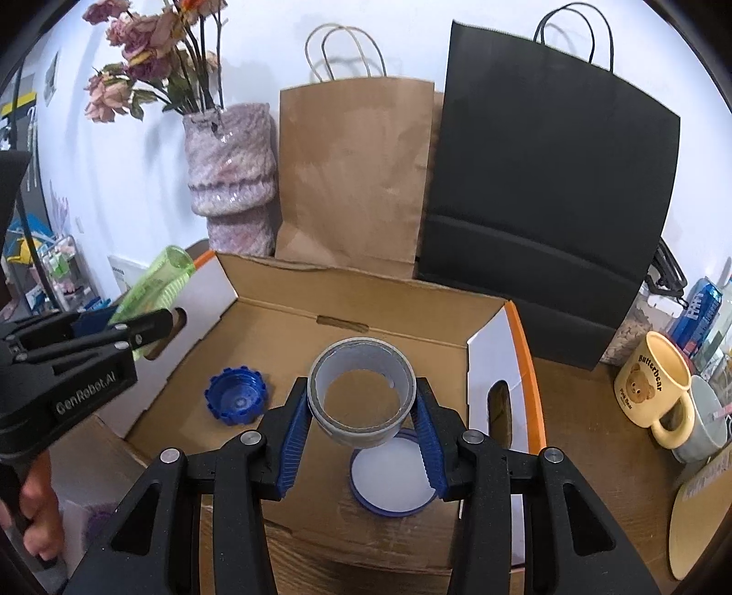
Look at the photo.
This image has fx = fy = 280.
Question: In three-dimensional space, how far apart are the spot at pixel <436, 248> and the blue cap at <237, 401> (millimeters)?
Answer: 230 mm

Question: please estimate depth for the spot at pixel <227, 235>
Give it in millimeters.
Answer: 350 mm

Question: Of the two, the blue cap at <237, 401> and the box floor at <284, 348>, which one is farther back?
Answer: the box floor

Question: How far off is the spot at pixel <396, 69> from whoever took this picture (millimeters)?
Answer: 248 mm

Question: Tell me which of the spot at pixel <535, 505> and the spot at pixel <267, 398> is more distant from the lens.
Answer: the spot at pixel <267, 398>

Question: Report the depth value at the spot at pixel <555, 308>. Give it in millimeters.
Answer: 244 mm

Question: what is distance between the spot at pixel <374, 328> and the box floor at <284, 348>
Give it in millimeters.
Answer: 96 mm

